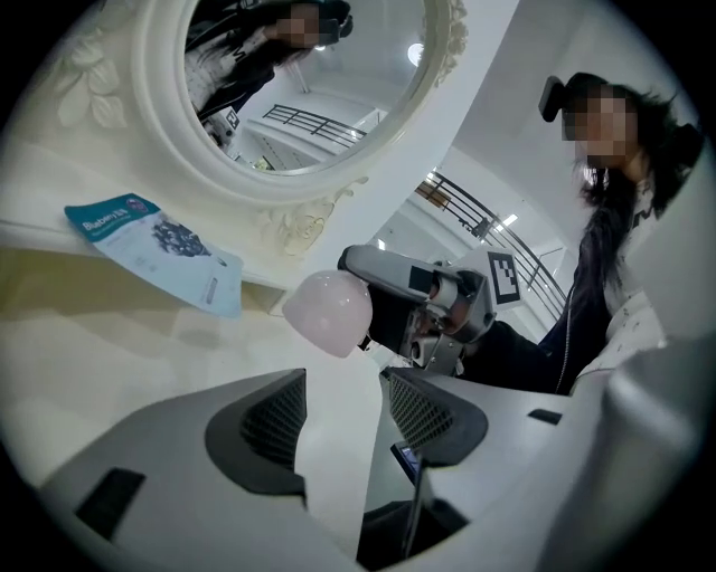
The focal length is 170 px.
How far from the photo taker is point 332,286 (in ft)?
0.419

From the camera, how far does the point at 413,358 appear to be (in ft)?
0.508

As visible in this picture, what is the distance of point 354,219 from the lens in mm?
574

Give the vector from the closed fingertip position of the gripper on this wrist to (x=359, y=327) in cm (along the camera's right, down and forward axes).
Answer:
(-0.5, -1.9, 2.2)

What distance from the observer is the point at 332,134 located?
3.163 metres

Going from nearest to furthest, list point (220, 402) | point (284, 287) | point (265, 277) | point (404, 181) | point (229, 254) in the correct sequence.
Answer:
point (220, 402)
point (229, 254)
point (265, 277)
point (284, 287)
point (404, 181)

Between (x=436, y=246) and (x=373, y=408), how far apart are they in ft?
10.063

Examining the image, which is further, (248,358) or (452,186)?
(452,186)

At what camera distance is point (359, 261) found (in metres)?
0.138

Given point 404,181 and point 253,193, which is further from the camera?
point 404,181

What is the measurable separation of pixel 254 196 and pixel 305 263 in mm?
297

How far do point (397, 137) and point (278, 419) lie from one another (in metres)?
0.574

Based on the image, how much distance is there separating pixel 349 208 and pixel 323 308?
0.438 metres

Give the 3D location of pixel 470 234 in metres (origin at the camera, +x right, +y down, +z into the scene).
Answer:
(1.963, -0.877, 2.502)

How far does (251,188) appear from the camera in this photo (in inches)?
8.08

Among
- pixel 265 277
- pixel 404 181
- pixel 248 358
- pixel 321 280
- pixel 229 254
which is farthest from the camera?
pixel 404 181

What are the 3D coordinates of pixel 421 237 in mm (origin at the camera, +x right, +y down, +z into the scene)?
(1264, -925, 3075)

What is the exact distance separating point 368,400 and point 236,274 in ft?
1.108

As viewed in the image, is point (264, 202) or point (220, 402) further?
point (264, 202)

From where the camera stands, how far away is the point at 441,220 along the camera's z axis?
101.95 inches

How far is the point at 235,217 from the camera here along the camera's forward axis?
0.228 meters

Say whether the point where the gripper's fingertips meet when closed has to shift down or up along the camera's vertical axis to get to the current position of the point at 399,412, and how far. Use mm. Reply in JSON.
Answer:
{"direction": "down", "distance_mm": 34}

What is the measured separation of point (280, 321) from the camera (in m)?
0.341

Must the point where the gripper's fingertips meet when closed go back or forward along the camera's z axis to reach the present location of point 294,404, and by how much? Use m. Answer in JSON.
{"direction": "back", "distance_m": 0.020}

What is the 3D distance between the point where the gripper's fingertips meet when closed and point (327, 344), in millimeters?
35

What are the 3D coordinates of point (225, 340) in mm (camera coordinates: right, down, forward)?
(-174, 74, 186)

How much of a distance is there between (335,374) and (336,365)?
36 millimetres
